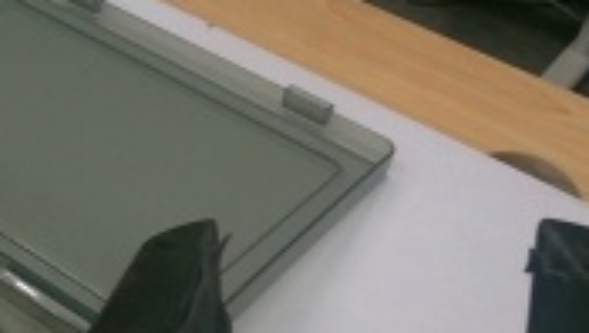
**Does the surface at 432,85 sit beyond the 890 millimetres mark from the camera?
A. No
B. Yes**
A

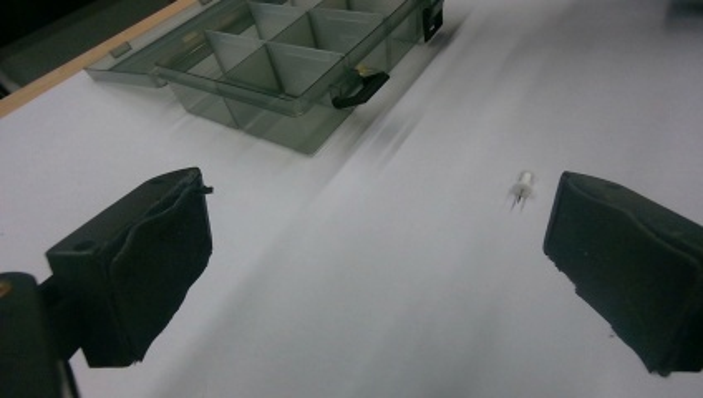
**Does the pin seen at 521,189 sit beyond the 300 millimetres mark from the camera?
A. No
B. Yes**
A

